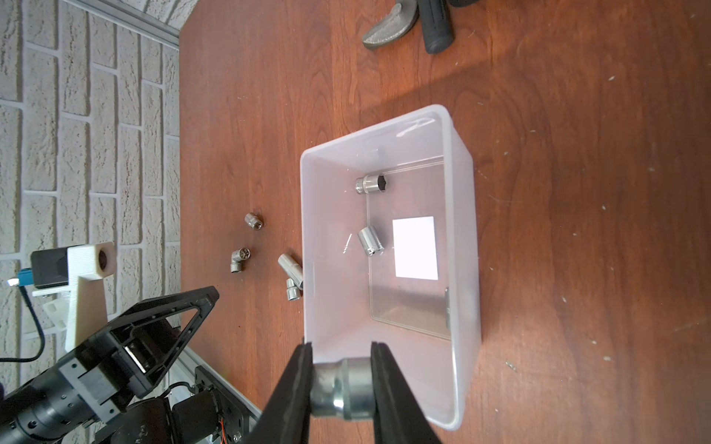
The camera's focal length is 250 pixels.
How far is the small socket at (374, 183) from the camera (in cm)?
22.6
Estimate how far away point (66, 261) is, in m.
0.224
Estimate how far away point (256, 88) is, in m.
0.375
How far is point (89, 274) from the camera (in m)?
0.228
